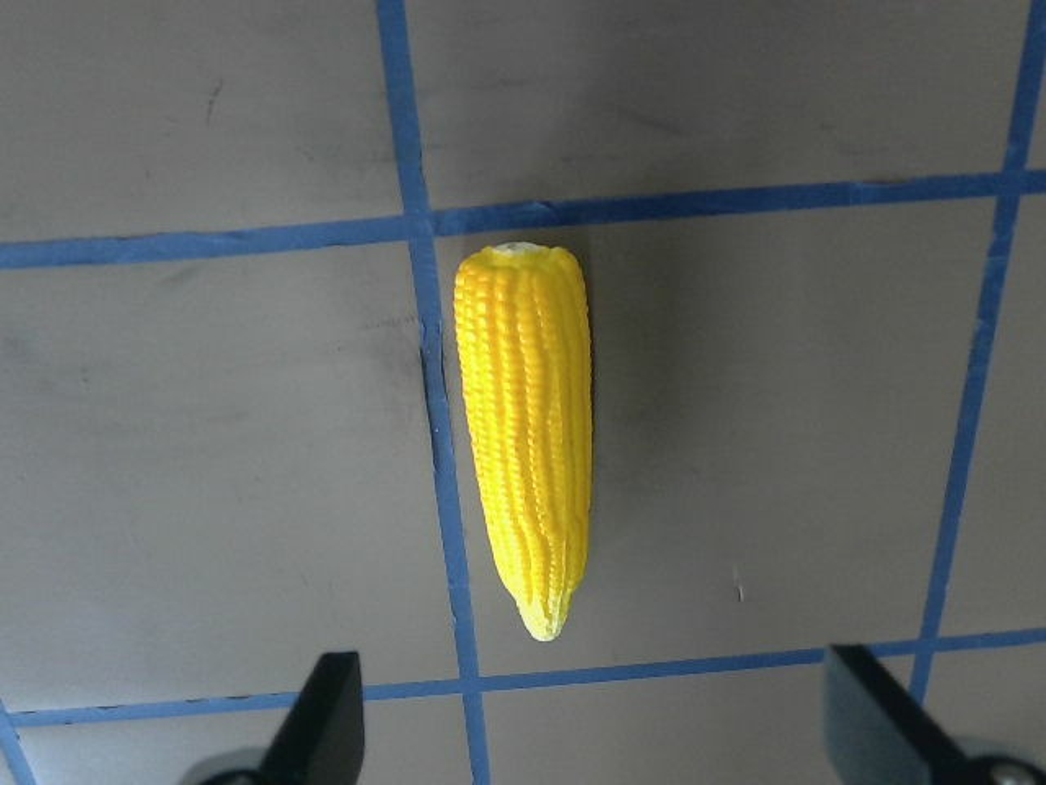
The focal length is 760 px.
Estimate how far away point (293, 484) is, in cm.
33.9
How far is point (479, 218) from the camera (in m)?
0.30
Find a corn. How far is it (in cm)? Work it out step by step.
Pixel: (527, 434)
Endpoints: (471, 448), (591, 435)
Size in the image = sqrt((591 - 471)**2 + (448 - 435)**2) = 121 px
Real size ~ 4.8 cm
Distance = focal length * real size / size in the image = 760 * 4.8 / 121 = 30.1 cm
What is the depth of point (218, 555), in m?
0.35
